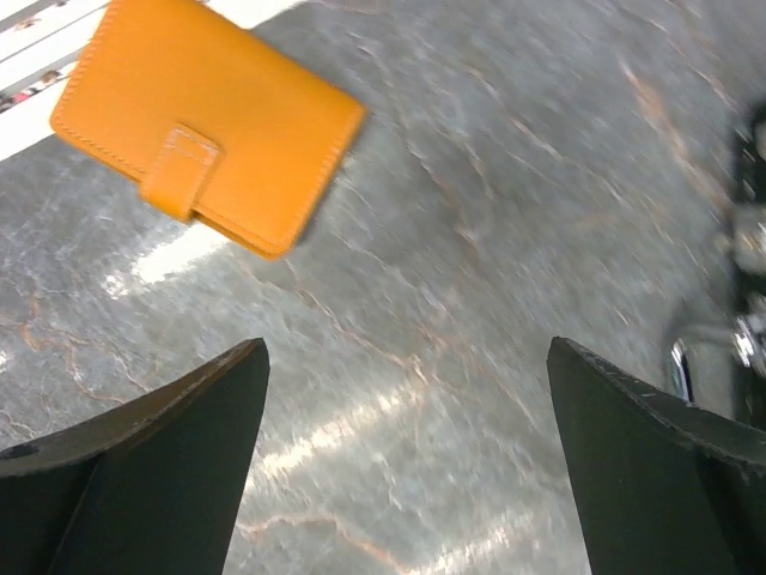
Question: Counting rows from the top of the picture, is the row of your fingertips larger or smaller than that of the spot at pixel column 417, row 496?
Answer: Smaller.

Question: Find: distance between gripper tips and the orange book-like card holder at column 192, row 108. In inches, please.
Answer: Roughly 5.3 in.

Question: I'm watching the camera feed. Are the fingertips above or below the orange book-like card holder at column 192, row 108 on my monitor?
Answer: Below.

